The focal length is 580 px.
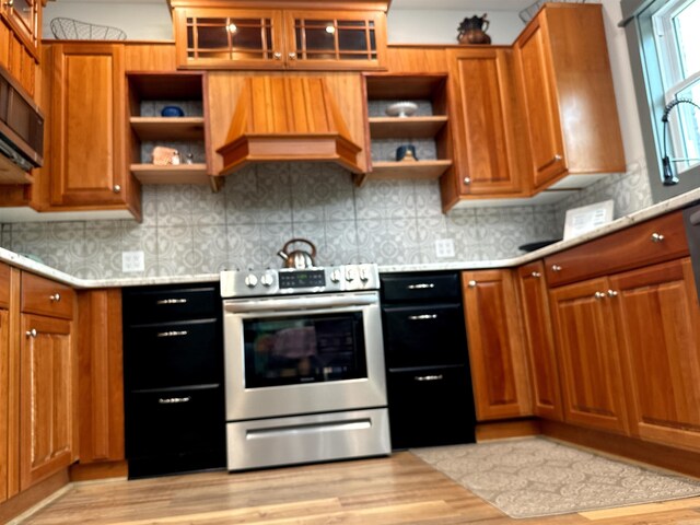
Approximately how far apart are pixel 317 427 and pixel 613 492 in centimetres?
130

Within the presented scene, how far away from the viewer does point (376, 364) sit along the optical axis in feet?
9.07

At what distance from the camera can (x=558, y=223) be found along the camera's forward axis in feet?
11.6

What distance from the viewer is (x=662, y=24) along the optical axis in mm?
2699

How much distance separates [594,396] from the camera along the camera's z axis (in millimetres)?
2357

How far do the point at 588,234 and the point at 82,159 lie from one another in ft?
8.04

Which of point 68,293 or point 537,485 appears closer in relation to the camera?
point 537,485

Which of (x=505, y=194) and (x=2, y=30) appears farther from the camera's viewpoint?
(x=505, y=194)

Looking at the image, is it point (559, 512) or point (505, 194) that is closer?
point (559, 512)

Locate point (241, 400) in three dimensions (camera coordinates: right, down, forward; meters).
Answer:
(-0.50, 0.64, 2.65)

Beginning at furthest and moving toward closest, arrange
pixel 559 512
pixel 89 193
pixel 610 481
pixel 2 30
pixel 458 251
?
pixel 458 251
pixel 89 193
pixel 2 30
pixel 610 481
pixel 559 512

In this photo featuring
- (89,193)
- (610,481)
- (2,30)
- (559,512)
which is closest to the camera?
(559,512)

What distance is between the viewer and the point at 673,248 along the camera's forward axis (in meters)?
1.83

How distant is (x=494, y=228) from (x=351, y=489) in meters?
1.99

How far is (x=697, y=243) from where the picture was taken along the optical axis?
172 cm

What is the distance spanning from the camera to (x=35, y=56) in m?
2.81

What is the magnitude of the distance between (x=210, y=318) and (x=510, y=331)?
1.49 meters

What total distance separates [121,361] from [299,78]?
5.70ft

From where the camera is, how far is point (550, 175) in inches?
119

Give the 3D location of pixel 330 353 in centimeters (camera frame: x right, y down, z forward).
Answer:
(-9, 44, 278)

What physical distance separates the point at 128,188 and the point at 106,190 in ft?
0.36

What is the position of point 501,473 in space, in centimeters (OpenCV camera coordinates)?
(57, 79, 217)

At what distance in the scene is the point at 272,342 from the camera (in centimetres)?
275
